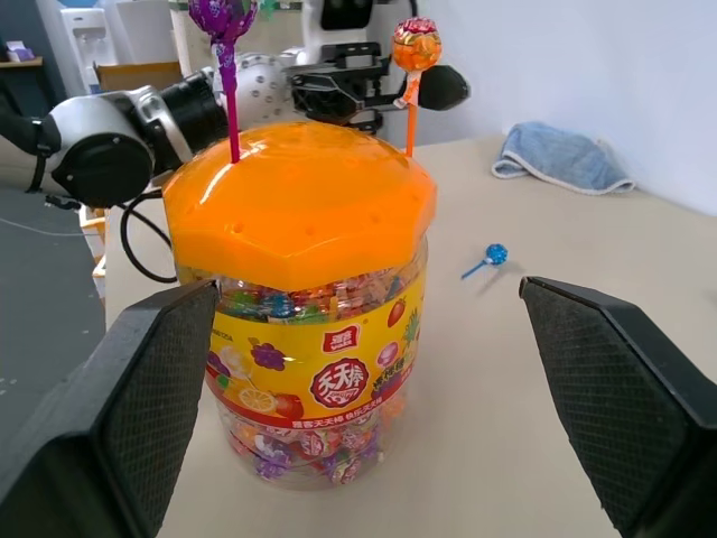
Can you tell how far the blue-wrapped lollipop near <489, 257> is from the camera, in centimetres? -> It's about 51.4 cm away.
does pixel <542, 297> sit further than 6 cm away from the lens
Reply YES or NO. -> YES
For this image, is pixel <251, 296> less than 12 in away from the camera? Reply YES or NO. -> YES
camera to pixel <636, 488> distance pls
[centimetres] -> Depth: 6.4 cm.
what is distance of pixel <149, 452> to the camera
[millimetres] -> The camera is 65 mm from pixel <149, 452>.
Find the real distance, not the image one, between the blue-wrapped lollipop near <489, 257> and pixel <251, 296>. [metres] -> Around 0.376 m.
